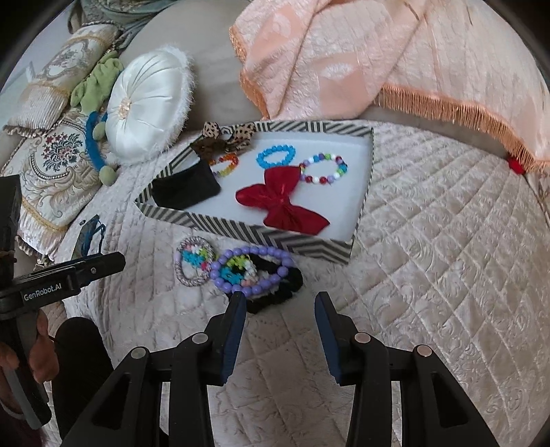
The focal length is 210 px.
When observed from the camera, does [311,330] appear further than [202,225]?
No

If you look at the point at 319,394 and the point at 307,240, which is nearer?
the point at 319,394

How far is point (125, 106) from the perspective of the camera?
398 millimetres

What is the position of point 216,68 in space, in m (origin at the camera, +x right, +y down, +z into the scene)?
(-0.162, -0.470, 0.404)

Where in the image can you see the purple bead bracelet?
(253, 272)

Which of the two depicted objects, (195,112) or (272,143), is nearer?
(272,143)

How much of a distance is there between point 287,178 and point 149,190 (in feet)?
0.783

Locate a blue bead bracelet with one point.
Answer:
(277, 155)

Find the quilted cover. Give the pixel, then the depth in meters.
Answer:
(430, 275), 0.159 meters

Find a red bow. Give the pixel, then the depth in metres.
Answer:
(279, 203), 0.221 metres

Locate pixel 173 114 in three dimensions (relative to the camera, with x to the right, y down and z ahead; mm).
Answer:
(-258, -325, 412)

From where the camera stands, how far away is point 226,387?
0.459 ft

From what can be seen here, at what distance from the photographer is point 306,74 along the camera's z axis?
337mm

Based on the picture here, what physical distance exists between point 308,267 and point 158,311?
0.164m

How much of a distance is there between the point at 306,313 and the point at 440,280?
13.1 cm

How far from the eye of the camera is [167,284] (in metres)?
0.214

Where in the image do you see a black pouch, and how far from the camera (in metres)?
(185,187), 0.275 metres

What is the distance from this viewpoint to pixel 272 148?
0.324m

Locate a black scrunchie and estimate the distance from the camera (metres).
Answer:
(285, 289), 0.173 metres

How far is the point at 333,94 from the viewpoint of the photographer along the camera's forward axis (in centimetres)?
33.8

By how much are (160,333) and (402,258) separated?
0.250m

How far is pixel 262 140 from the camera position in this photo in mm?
363

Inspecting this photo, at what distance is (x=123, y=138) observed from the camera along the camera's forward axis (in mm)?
434
